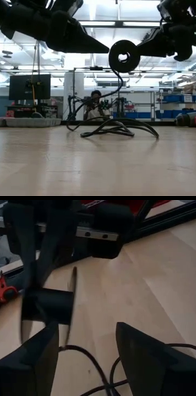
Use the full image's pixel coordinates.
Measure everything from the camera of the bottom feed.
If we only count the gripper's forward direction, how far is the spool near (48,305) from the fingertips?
That'd be 2.5 cm.
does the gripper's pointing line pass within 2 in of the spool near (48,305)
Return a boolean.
true
